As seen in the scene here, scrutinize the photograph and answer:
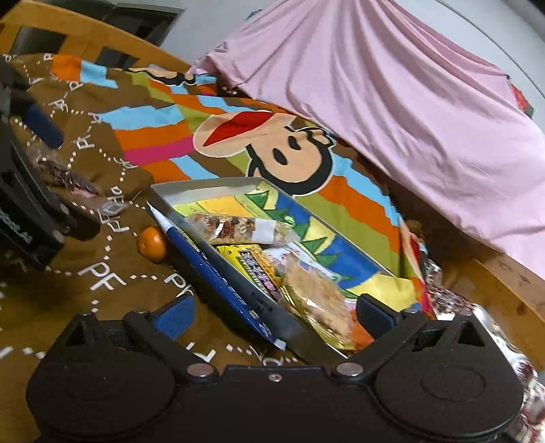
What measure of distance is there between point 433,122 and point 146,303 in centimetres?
76.5

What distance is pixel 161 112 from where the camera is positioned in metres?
0.404

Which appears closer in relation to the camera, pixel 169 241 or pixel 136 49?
pixel 169 241

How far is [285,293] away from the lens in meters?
0.200

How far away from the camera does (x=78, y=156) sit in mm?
215

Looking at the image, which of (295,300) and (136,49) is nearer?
(295,300)

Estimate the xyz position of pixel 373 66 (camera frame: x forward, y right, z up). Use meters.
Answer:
(0.658, 0.322, 0.554)

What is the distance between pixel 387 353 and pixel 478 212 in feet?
2.262

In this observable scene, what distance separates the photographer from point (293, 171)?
0.537 metres

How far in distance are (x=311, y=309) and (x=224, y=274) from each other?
0.259 feet

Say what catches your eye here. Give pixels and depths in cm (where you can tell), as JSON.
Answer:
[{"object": "yellow packet", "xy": [252, 264], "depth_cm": 26.4}, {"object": "pink sheet", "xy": [392, 102], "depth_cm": 62.9}, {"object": "metal tin", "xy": [164, 196]}, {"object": "nut bar", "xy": [238, 228], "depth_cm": 28.0}]

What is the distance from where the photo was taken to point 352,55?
699mm

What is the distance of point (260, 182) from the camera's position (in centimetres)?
46.4

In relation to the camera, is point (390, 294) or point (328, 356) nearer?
point (328, 356)

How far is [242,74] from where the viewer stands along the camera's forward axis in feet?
2.479

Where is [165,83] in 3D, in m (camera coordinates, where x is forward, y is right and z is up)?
(0.559, -0.302, 0.413)

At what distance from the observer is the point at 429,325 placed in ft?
0.255

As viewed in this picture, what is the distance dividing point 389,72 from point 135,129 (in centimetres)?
74.9
